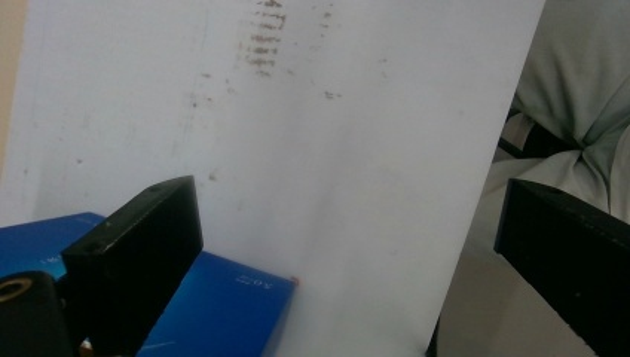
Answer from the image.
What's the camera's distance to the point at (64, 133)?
0.35 meters
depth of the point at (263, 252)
0.33 meters
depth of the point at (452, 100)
0.30 meters
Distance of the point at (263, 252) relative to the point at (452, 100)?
0.23 meters
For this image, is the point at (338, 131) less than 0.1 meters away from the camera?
No
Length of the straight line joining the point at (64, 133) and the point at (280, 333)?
0.32 meters
